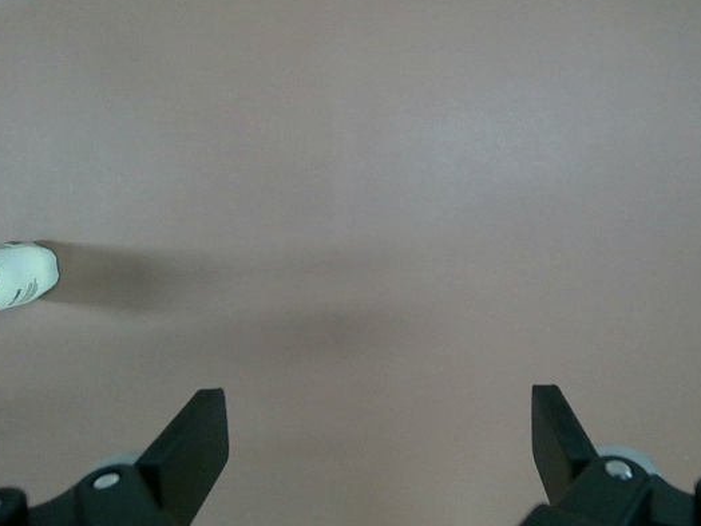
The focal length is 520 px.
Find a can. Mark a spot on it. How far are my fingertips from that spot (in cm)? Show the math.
Where the fingertips would meet: pixel (379, 395), depth: about 16.4 cm
Can: pixel (19, 275), depth: about 56.7 cm
Ahead = object depth - fingertip depth = 56.7 - 16.4 = 40.3 cm
Right of the fingertips: about -42.5 cm
Down from the fingertips: about 1.6 cm
Total distance = sqrt(ahead^2 + right^2 + down^2) = sqrt(40.3^2 + (-42.5)^2 + 1.6^2) = 58.6 cm
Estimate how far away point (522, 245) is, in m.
0.640
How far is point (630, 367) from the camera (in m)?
0.648
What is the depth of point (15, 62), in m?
0.625
